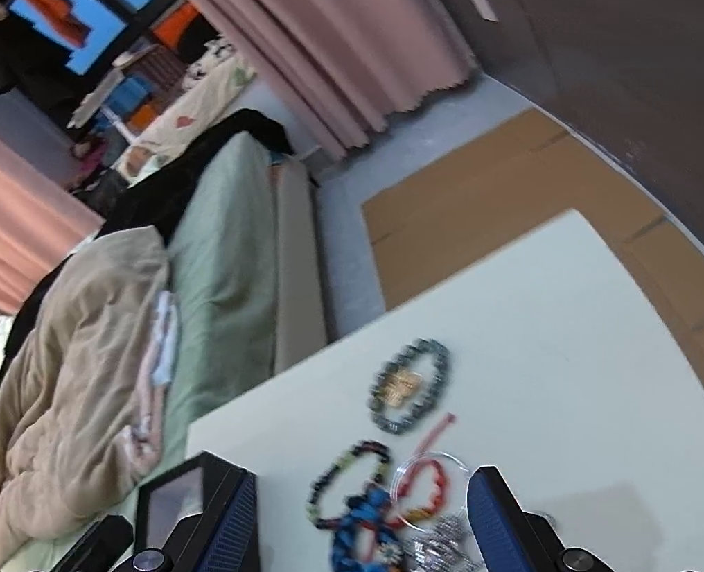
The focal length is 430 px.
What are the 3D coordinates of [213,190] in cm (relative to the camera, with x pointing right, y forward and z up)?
(-33.4, 99.7, 24.4)

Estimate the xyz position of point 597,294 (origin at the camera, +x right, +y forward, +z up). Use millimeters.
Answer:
(159, 246, 1)

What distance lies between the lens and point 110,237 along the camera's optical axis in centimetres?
77.2

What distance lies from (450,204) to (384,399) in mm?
941

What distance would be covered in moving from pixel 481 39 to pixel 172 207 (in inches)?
45.10

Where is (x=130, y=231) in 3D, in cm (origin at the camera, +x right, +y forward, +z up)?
(-45.1, 79.5, 12.9)

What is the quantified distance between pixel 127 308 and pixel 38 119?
240.4 cm

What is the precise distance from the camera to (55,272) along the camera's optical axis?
803 mm

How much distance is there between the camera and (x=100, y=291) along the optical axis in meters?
0.682

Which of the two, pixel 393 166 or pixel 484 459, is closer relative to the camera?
pixel 484 459

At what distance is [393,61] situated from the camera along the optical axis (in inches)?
57.45

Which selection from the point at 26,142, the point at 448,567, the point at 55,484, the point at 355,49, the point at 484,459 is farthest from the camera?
the point at 26,142

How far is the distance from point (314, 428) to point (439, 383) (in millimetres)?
112

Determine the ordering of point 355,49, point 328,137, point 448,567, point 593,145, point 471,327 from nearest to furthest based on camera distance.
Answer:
point 448,567 → point 471,327 → point 593,145 → point 355,49 → point 328,137

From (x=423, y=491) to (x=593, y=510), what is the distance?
107 mm

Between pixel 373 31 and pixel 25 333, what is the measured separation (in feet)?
4.711

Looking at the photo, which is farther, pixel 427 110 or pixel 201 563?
pixel 427 110

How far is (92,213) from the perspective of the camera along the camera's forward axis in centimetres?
170.7

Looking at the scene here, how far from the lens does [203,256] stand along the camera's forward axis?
768 millimetres

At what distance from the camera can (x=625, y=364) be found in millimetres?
208

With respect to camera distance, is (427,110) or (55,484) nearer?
(55,484)

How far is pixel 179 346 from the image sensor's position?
23.52 inches

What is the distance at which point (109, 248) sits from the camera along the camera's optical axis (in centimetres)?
74.6
